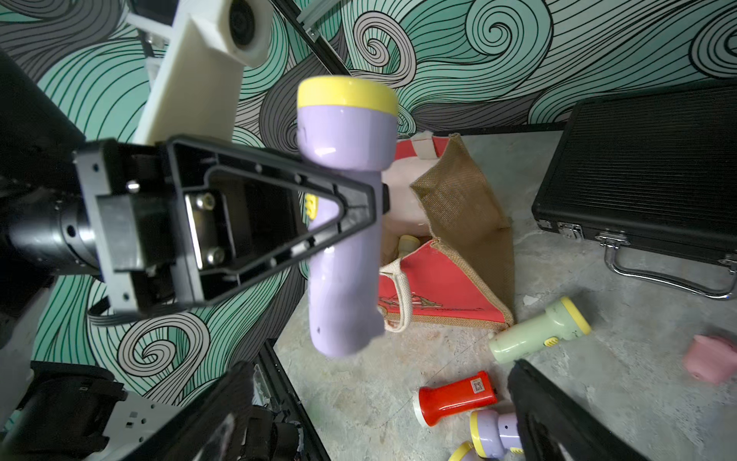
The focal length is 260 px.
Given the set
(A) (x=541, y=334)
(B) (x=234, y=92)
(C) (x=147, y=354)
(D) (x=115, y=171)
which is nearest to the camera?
(D) (x=115, y=171)

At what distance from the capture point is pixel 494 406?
364mm

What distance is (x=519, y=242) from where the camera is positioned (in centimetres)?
44.8

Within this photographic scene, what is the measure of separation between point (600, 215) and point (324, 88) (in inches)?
15.38

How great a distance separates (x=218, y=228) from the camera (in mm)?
114

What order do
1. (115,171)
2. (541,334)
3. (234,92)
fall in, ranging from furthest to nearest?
(541,334)
(234,92)
(115,171)

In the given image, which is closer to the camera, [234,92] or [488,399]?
[234,92]

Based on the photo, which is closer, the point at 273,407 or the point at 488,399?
the point at 488,399

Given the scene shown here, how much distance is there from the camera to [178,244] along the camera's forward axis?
0.353 ft

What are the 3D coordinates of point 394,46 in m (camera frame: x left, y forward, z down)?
(-0.046, 0.614, -0.401)

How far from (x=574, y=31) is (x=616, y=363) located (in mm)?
443

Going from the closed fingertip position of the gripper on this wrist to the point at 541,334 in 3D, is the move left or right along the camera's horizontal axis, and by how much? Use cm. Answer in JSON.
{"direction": "right", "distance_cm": 21.6}

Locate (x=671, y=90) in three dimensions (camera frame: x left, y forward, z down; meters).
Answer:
(-0.418, 0.363, -0.181)

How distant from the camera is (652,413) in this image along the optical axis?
0.899 ft

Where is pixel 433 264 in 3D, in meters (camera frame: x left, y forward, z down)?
(-0.066, 0.292, 0.039)

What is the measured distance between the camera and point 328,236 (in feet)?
0.408

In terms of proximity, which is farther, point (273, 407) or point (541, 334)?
point (273, 407)

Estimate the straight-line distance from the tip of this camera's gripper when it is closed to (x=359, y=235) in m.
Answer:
0.057

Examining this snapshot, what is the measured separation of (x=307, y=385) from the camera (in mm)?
585

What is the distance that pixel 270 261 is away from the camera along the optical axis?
122mm

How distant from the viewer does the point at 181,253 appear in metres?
0.107

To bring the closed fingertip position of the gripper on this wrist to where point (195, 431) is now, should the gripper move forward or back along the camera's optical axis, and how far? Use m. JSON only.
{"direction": "back", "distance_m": 0.025}

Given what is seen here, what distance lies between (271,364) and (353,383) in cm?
29.7

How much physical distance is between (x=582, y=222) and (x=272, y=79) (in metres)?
0.713

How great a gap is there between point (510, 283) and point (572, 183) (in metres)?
0.165

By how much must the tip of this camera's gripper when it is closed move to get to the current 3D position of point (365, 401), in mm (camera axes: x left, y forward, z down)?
(18, 385, 249)

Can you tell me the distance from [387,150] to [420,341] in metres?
0.425
